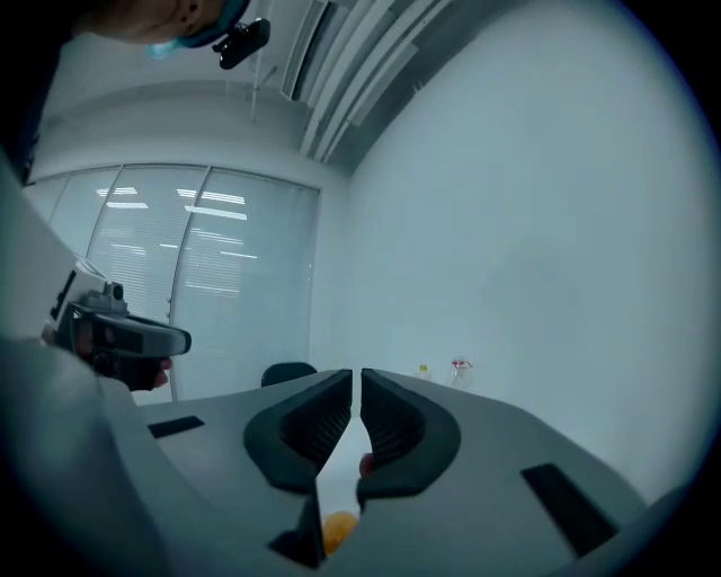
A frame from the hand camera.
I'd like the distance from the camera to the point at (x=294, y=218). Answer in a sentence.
It's roughly 146.8 cm from the lens.
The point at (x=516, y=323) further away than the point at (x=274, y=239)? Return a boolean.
false
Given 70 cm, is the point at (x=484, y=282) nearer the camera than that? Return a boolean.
true
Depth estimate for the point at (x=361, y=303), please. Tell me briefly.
118.1 cm.
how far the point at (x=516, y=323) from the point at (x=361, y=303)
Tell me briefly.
Looks like 91.3 cm.
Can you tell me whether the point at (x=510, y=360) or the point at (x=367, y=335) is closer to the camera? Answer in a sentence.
The point at (x=510, y=360) is closest.
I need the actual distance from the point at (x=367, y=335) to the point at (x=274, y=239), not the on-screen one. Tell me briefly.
Around 111.0 cm, point to point.
